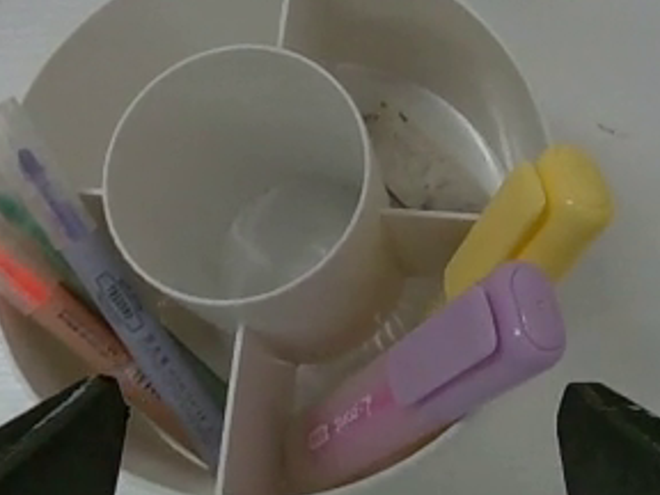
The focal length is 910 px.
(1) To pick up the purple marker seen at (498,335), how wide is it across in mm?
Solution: 22 mm
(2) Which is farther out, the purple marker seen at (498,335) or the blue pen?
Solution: the blue pen
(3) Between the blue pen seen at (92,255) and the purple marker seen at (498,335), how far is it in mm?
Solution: 105 mm
